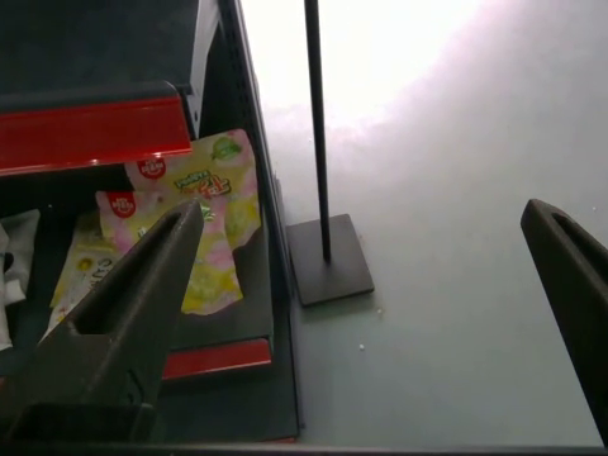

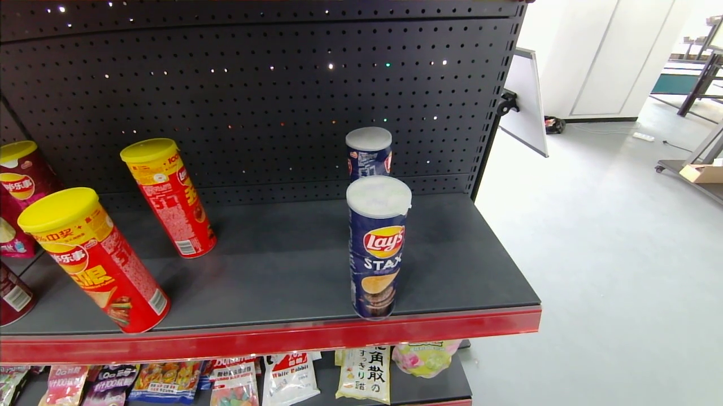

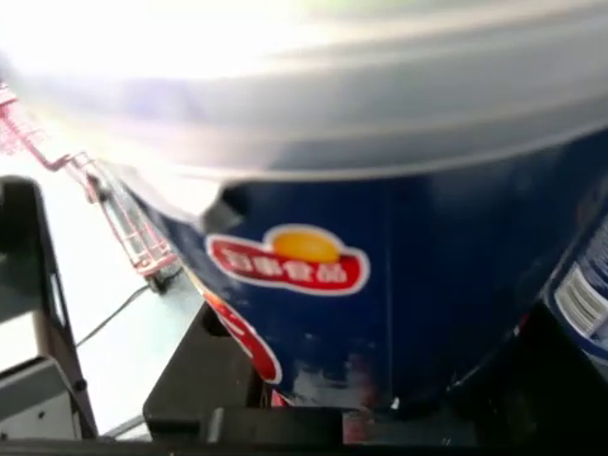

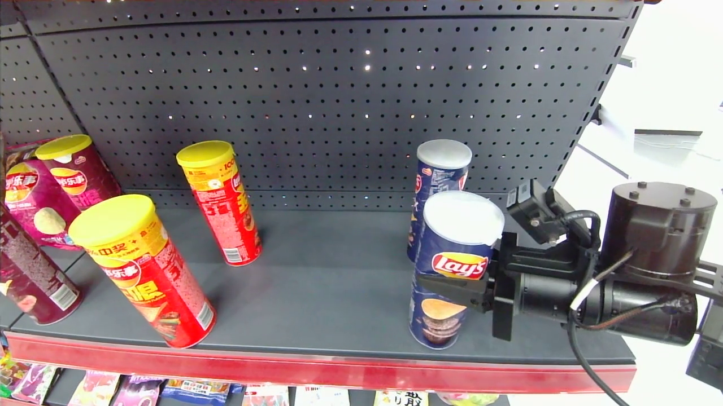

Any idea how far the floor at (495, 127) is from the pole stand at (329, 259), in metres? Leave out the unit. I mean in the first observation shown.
0.79
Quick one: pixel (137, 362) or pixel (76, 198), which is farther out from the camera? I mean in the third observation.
pixel (76, 198)
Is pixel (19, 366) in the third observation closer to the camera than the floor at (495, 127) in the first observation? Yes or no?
Yes
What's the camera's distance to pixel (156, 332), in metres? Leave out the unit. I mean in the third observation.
1.24
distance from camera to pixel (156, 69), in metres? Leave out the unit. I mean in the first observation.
0.28
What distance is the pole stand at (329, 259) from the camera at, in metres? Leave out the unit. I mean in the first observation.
1.17
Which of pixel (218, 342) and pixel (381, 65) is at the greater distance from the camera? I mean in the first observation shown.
pixel (381, 65)
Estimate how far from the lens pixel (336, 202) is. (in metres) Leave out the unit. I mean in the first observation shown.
1.30
